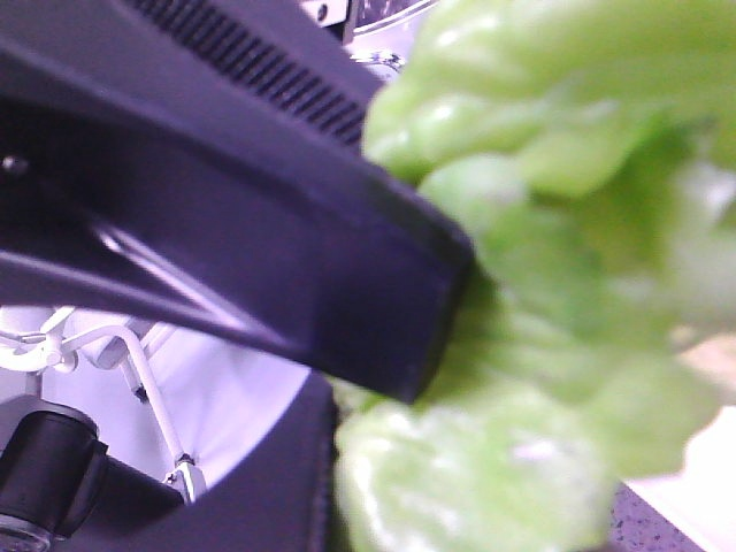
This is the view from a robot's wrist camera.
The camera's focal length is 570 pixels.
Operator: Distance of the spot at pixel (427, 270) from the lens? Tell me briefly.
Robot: 6.8 cm from the camera.
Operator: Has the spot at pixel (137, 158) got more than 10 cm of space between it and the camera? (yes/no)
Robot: no
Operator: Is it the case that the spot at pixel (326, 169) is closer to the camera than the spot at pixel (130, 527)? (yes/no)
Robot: yes
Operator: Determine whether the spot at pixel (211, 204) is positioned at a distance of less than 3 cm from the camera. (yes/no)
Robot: no
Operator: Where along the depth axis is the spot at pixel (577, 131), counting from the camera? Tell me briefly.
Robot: That's 6.1 cm.
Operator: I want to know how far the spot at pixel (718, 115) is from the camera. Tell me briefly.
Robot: It's 6.0 cm away.
